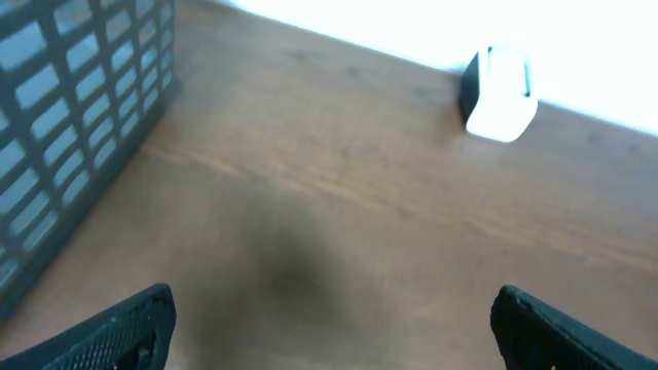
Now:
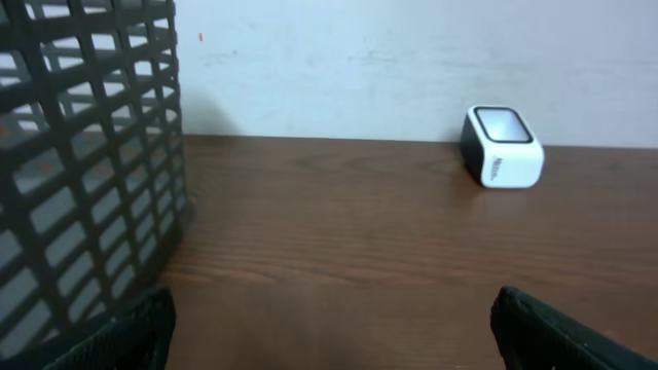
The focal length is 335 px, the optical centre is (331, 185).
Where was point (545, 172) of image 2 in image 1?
[530, 129]
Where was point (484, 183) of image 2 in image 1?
[468, 127]
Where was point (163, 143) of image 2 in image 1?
[154, 17]
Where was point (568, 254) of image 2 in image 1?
[513, 211]
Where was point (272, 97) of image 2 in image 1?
out of view
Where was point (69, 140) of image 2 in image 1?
[52, 13]
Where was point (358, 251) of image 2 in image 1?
[331, 165]
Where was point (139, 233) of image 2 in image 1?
[122, 110]
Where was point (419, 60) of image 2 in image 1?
out of view
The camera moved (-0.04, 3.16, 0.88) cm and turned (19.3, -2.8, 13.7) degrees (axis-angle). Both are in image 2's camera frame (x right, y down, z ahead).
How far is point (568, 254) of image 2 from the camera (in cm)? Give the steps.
Match in image 1: (513, 211)
Lens distortion: small
With the camera's turn undone = (513, 211) rotated by (-19.3, 2.8, -13.7) degrees = (563, 281)
Parallax in y = 281 - 254 = 27 px
Pixels from centre = 281 - 185 = 96 px
Depth = (focal length · move down - pixels from centre · move ahead) / parallax = (335 · 3.16 - 96 · 0.88) / 27 = (1058.6 - 84.48) / 27 = 974.12 / 27 = 36.1 cm
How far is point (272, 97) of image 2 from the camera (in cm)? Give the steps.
Match in image 1: out of view, so can't triangulate
Estimated depth ≈ 54.2 cm
